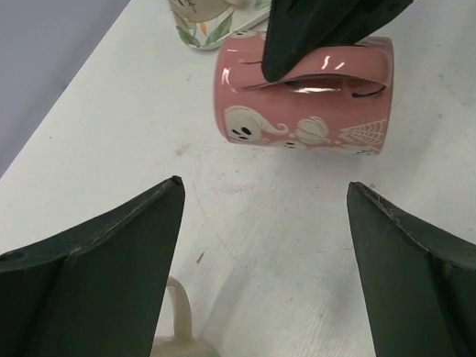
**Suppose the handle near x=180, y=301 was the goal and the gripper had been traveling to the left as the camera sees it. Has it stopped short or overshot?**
Stopped short.

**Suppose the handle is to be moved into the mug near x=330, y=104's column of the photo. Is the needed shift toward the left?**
No.

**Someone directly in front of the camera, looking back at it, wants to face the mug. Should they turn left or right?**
Left.

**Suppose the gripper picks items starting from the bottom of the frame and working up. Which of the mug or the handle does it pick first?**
The handle.

